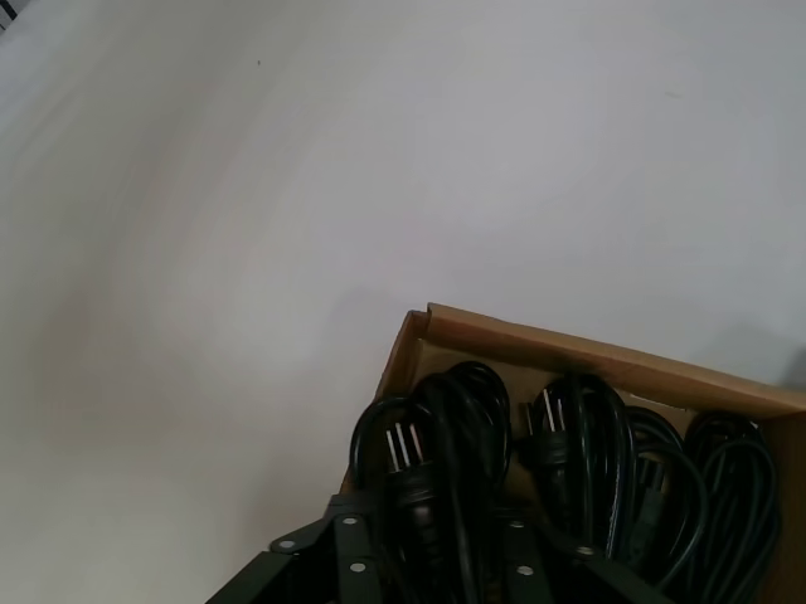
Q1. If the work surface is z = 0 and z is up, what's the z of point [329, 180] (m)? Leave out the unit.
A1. 0.000

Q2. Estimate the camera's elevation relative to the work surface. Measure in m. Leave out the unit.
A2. 0.254

